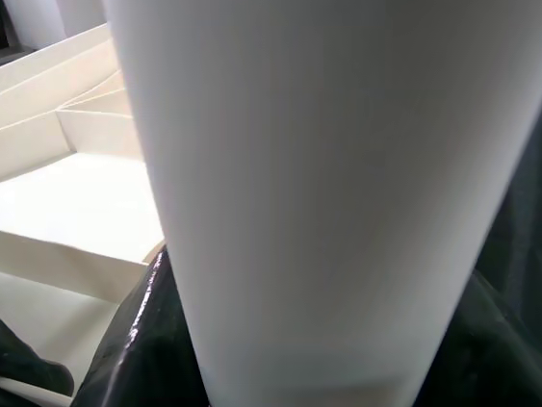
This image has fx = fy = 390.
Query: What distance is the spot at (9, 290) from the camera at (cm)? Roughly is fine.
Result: 21
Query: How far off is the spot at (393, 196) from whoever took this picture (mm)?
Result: 44
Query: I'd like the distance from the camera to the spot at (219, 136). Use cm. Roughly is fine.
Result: 4
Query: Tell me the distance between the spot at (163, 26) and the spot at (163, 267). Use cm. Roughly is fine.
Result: 4
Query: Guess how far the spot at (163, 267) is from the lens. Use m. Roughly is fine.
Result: 0.07
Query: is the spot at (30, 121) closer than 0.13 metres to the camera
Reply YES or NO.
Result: NO
